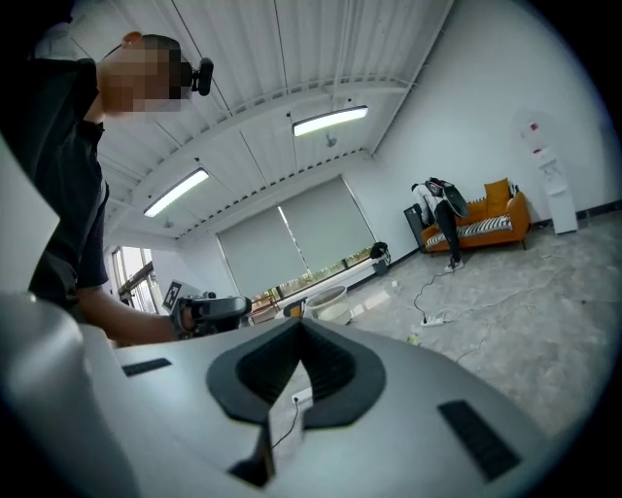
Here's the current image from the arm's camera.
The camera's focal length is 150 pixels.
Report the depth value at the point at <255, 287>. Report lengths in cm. 348.7 cm.
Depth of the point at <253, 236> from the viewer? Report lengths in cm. 357.5 cm.
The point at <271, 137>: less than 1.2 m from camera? No.
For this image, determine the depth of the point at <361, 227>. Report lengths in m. 3.549 m.
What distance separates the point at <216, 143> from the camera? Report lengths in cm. 149.2 cm.
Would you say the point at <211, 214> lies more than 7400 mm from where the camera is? No.
